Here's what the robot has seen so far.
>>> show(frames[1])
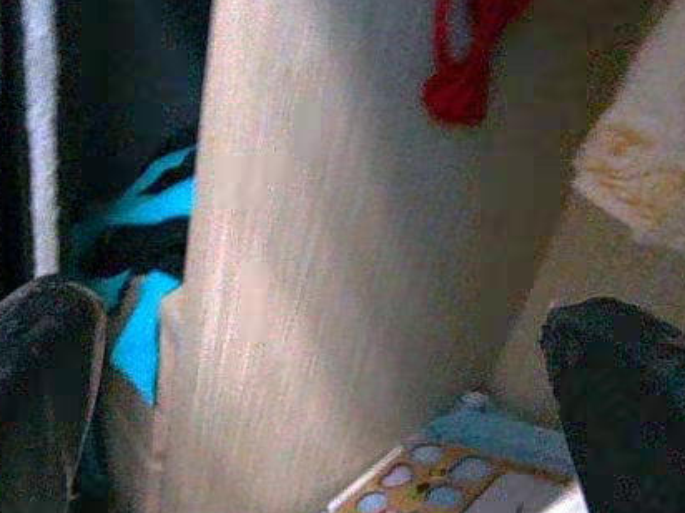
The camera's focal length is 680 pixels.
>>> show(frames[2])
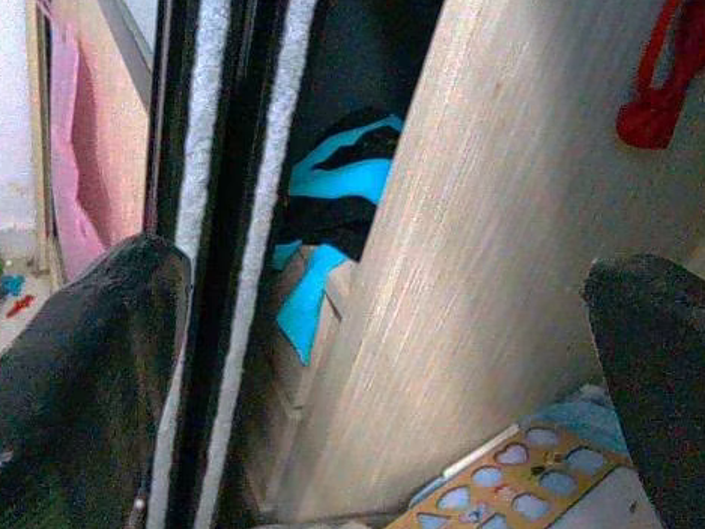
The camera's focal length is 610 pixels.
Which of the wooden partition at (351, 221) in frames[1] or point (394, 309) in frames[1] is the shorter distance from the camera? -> The wooden partition at (351, 221) in frames[1]
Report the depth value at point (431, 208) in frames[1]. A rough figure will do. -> ~495 mm
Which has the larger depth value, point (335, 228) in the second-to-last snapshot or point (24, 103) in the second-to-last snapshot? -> Point (335, 228) in the second-to-last snapshot
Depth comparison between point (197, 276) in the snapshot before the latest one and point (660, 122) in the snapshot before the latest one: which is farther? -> Point (197, 276) in the snapshot before the latest one
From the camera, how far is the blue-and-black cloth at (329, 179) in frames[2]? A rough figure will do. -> ~500 mm
